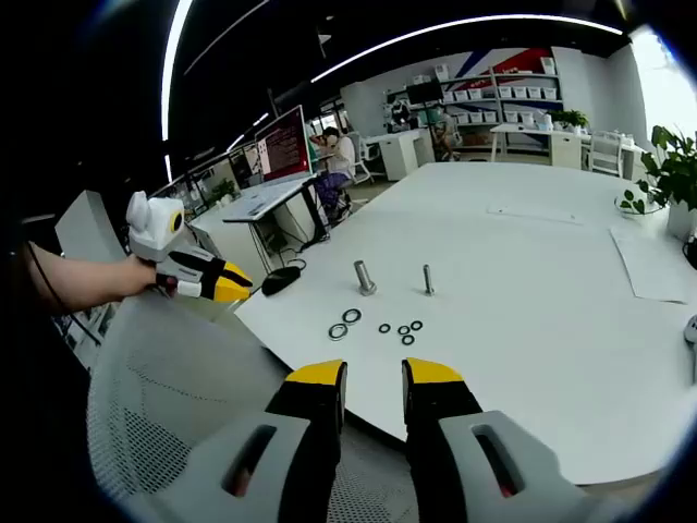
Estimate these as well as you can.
Compared with pixel (417, 226), is the red-screened monitor at (281, 145) closer to the camera? Return JSON.
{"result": false}
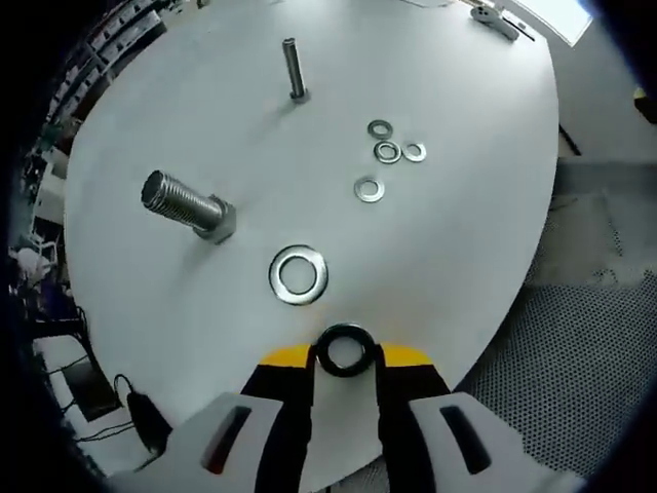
Compared with the big silver flat washer at (299, 274), is the round white table at (205, 92) closer to the camera? Return JSON.
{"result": false}
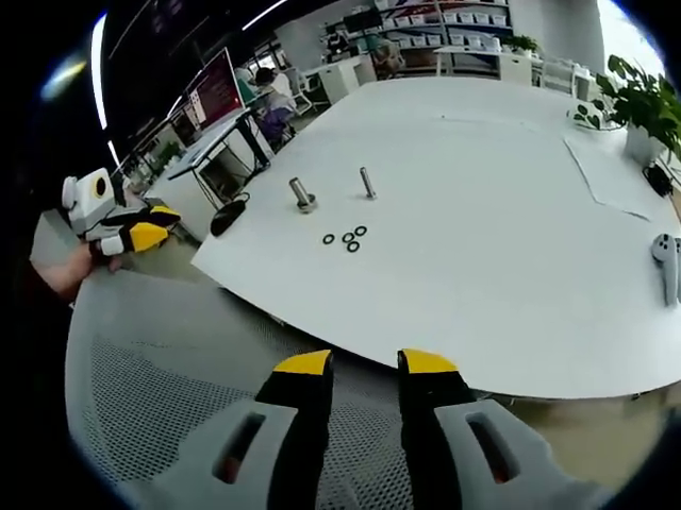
Compared with pixel (205, 90), is the stud at (367, 183) closer to the camera? Return JSON.
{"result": true}
